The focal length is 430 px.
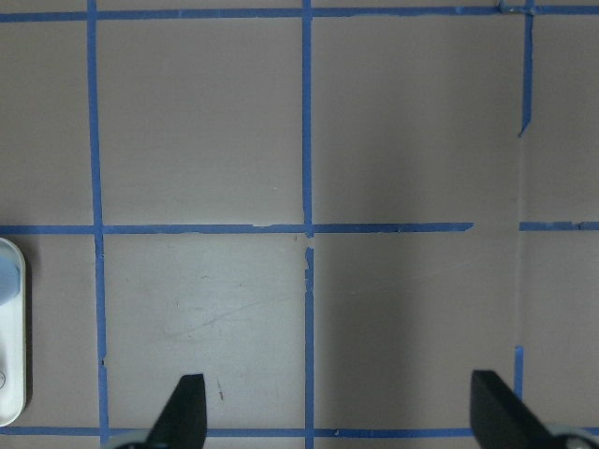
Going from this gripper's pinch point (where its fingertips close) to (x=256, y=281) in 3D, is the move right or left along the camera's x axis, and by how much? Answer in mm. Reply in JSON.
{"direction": "left", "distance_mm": 64}

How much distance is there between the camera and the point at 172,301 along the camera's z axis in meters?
0.500

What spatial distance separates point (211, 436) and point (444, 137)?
1.433 feet

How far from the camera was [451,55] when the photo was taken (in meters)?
0.478

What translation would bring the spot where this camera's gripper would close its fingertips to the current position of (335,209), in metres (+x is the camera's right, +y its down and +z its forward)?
(0.025, -0.077, 0.330)

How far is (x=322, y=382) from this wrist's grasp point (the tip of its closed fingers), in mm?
364

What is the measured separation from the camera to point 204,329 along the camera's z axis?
19.75 inches

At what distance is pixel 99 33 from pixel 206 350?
378mm

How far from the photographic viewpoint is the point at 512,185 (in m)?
0.486

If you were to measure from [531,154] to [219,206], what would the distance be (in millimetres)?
354

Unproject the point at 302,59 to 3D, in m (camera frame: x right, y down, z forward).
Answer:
(0.001, -0.185, 0.481)

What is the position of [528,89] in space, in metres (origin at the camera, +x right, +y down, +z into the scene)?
(0.250, -0.152, 0.479)

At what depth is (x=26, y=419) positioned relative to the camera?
1.680ft

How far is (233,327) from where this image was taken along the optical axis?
1.643 feet

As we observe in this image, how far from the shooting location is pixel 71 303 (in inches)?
19.77

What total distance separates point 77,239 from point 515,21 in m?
0.548

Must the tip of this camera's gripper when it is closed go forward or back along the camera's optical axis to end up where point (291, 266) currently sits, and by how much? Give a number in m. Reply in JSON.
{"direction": "forward", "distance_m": 0.335}

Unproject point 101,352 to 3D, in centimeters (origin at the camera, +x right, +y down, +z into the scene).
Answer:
(-23.4, 14.7, 50.5)

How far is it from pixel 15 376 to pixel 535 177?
637mm

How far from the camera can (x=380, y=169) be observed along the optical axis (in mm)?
487

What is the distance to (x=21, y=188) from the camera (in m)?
0.495

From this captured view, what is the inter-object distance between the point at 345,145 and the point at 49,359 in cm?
42.5
